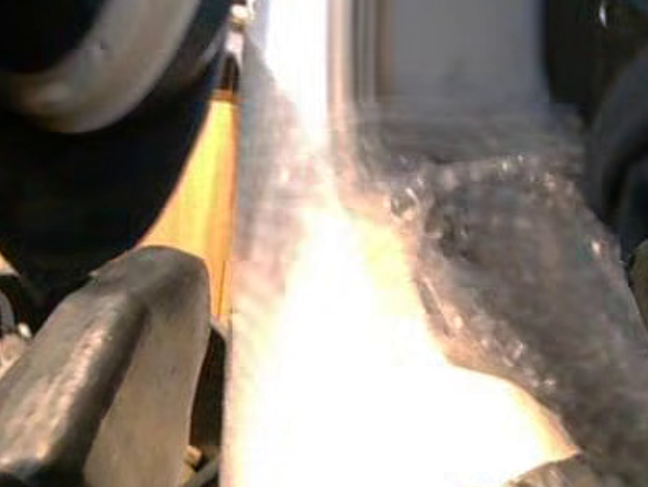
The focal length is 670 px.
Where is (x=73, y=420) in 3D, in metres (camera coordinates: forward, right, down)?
(0.059, -0.022, 0.015)

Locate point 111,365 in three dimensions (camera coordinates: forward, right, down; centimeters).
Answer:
(6.5, -2.0, 1.2)

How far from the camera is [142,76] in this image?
0.254m

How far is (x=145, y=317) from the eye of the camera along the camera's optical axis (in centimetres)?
7.2

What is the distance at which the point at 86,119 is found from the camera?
275mm

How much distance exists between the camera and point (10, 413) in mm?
61

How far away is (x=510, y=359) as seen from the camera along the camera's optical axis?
142 mm

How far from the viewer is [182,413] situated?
8.4cm

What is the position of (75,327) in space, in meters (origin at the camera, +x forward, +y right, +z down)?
(0.070, -0.025, 0.009)

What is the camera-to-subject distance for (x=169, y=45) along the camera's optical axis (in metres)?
0.242

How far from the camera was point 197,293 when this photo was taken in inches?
3.63

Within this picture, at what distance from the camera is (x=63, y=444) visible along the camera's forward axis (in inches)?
2.26
